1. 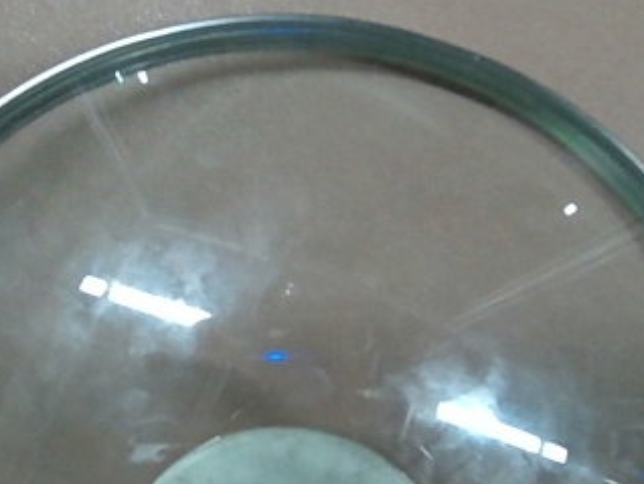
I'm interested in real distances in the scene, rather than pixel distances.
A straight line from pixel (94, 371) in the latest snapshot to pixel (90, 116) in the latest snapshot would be 2.4 inches long.
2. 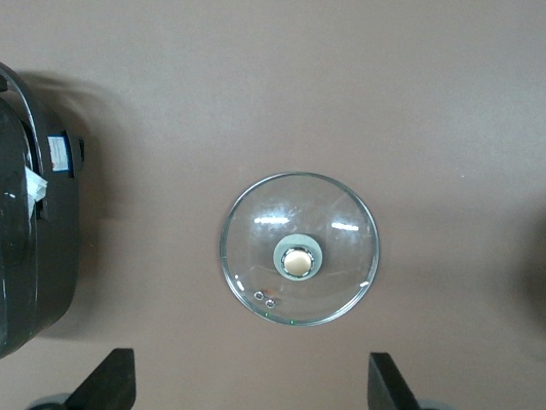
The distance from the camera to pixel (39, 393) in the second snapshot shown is 26.5 inches.
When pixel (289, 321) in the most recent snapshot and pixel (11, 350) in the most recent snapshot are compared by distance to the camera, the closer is pixel (11, 350) in the most recent snapshot.
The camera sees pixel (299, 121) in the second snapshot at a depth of 22.8 inches.
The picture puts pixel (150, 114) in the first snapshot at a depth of 7.3 inches.
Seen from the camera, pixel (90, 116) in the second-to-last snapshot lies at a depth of 7.3 inches.
